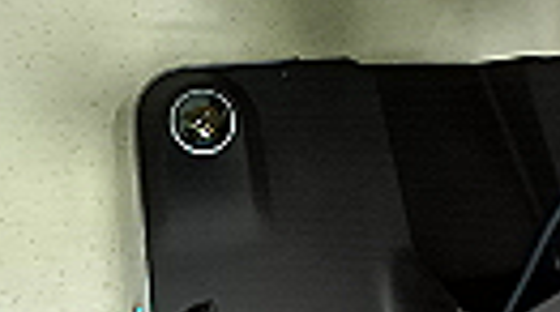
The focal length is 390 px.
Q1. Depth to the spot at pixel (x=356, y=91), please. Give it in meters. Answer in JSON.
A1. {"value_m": 0.366}

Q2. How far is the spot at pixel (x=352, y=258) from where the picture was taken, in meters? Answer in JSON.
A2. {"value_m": 0.325}

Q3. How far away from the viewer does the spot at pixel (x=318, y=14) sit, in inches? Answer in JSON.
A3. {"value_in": 27.6}

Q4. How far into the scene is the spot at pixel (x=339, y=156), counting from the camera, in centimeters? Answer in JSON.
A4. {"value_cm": 34.6}

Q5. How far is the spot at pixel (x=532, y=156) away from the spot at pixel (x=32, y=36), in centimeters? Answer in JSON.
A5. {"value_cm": 67.6}

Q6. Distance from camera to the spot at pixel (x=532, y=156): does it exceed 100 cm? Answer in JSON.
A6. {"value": false}

